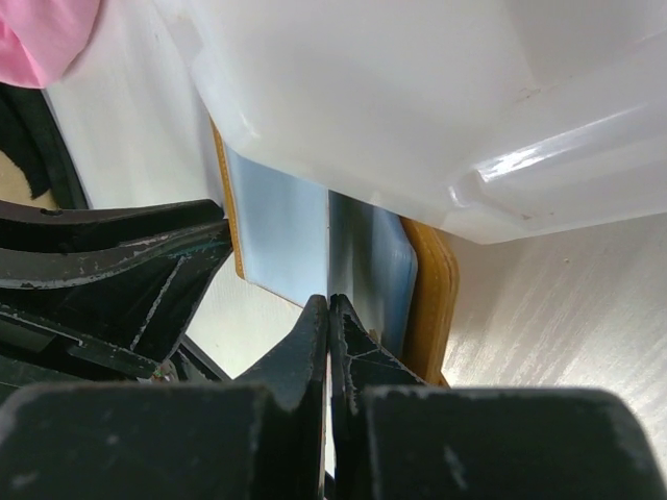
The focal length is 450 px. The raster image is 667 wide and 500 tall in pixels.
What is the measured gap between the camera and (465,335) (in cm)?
16.5

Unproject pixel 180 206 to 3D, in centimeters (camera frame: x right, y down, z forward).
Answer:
(-7.7, -2.2, 22.9)

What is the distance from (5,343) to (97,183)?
0.846 feet

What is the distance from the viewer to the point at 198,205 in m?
0.234

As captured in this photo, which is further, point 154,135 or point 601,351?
point 154,135

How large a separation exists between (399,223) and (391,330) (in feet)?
0.107

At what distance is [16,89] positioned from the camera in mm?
365

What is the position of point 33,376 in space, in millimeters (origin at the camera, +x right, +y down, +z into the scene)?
(-113, 48, 168)

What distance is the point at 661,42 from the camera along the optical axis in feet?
0.292

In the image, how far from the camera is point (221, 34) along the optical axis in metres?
0.059

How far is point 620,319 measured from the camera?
0.121m

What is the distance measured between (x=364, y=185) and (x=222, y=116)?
2.5cm

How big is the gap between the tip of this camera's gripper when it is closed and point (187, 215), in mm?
115

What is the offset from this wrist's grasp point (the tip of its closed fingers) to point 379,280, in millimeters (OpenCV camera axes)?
(16, -8, -10)

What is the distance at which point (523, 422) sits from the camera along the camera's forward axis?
32mm

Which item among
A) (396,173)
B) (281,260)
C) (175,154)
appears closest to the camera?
(396,173)

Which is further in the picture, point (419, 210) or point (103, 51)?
point (103, 51)

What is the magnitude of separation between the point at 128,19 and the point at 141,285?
0.136m

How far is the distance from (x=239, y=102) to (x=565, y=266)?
0.104 metres

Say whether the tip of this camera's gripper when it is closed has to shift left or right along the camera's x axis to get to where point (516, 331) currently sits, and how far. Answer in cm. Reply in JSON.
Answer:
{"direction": "right", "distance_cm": 6.2}

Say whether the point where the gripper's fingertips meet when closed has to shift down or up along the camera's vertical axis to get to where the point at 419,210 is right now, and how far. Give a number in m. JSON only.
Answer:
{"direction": "up", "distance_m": 0.025}

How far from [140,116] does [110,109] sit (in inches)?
1.68

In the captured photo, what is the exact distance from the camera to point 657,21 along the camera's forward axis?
88mm

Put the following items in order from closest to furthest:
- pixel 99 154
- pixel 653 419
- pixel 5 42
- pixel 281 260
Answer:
pixel 653 419 → pixel 281 260 → pixel 5 42 → pixel 99 154

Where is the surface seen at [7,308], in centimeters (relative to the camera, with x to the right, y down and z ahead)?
(-11.2, 2.0, 15.3)

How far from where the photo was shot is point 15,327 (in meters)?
0.159

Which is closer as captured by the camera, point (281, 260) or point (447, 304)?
point (447, 304)
